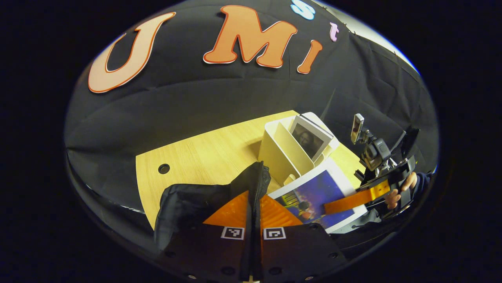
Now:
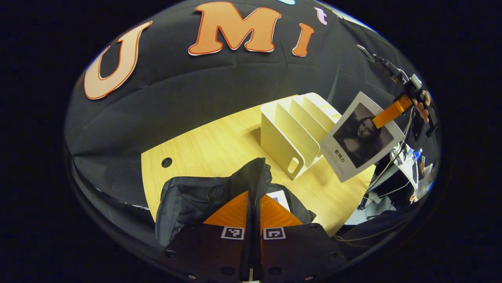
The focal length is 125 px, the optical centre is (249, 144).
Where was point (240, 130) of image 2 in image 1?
[239, 143]
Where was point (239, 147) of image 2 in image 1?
[238, 160]
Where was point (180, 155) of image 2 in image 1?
[178, 162]
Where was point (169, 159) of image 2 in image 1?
[166, 166]
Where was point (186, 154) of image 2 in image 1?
[184, 162]
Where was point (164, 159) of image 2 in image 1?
[161, 165]
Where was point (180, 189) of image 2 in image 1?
[179, 196]
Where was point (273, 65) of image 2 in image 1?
[277, 81]
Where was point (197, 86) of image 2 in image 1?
[204, 95]
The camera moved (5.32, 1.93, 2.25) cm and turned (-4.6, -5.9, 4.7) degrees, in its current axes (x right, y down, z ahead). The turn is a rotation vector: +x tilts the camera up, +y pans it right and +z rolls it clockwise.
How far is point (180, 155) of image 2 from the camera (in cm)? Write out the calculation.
In image 1: (178, 162)
Lens distortion: too large to triangulate
Depth by eye ≈ 51.2 cm
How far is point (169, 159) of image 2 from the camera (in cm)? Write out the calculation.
In image 1: (166, 166)
Lens distortion: too large to triangulate
Depth by eye ≈ 49.1 cm
